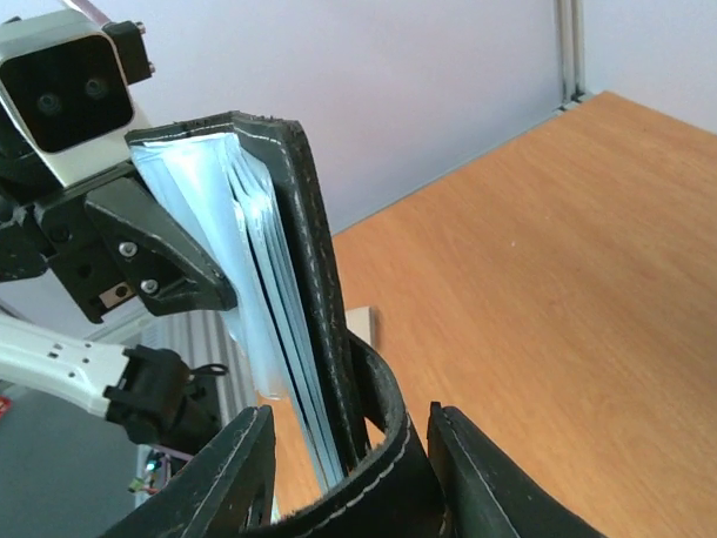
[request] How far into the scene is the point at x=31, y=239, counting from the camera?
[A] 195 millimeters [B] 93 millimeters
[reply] A
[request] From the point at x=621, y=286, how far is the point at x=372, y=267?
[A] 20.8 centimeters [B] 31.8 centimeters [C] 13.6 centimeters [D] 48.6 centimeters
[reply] B
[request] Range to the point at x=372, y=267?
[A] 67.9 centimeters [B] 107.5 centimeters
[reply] A
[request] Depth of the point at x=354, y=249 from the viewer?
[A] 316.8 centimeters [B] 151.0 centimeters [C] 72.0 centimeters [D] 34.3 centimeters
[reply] C
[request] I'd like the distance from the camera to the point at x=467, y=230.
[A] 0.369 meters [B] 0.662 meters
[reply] B
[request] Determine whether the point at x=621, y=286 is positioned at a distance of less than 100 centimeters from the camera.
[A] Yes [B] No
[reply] A
